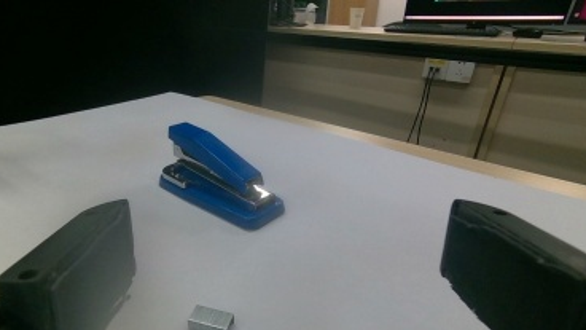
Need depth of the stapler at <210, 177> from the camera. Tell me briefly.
The stapler at <210, 177> sits 32.2 centimeters from the camera.
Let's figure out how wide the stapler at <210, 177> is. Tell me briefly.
The breadth of the stapler at <210, 177> is about 5.9 centimeters.
